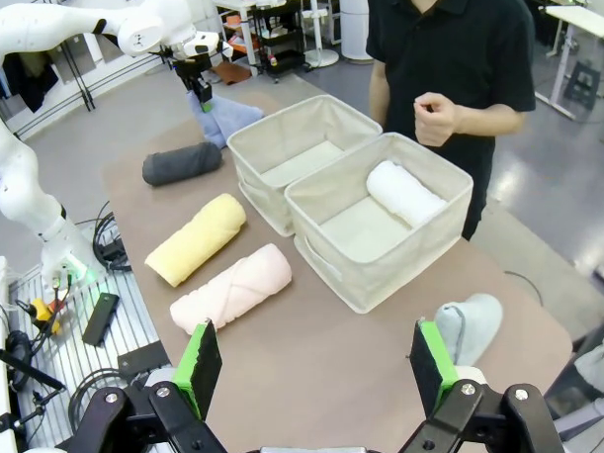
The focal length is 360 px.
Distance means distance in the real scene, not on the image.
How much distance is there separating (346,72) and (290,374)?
3007 millimetres

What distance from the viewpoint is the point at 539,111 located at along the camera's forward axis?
2458 millimetres

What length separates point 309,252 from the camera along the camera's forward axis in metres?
0.647

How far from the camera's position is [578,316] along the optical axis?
1374 millimetres

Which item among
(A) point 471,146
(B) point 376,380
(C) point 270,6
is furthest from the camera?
(C) point 270,6

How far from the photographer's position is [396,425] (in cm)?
47.0

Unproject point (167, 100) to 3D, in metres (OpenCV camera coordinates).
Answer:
(-1.277, -1.200, 3.120)

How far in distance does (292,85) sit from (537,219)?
2201mm

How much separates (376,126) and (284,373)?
52.1 centimetres

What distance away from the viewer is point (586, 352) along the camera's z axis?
2.922 feet

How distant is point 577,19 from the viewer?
1.746m

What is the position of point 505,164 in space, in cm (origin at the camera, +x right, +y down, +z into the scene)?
(132.4, -40.9, 206.5)

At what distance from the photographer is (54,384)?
0.591 metres

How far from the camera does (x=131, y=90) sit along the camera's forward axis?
3.467m

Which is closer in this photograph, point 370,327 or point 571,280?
point 370,327

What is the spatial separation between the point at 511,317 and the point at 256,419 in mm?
470

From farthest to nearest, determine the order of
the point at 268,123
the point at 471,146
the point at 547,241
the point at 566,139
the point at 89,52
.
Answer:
the point at 89,52
the point at 566,139
the point at 547,241
the point at 268,123
the point at 471,146

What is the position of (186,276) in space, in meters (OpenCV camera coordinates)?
(-0.226, 0.097, 0.674)

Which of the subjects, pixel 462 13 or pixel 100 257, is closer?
pixel 462 13

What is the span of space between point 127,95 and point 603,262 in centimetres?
436.6

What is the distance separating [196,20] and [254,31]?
146.8cm

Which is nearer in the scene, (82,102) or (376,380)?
(376,380)

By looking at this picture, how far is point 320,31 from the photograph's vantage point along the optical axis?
321.4 centimetres
